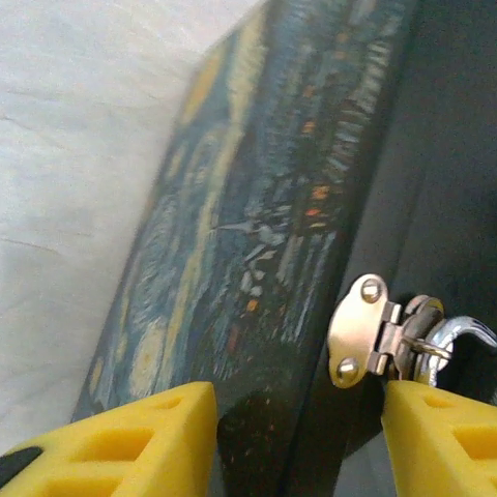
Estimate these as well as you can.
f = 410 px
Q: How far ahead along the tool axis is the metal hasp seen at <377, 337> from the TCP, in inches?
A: Approximately 0.2 inches
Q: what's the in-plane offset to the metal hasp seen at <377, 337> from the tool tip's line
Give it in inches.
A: Right: 0.7 inches; up: 0.6 inches
